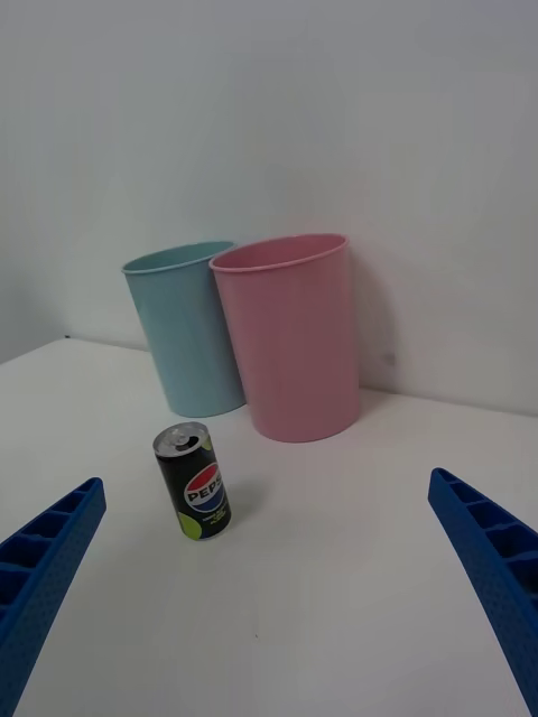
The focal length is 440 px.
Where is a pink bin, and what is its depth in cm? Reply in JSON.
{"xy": [290, 319], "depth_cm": 46.7}
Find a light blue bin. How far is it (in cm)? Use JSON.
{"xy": [178, 305], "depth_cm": 55.8}
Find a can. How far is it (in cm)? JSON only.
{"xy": [187, 462], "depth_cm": 38.8}
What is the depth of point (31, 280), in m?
1.118
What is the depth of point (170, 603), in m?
0.366
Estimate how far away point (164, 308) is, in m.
0.562
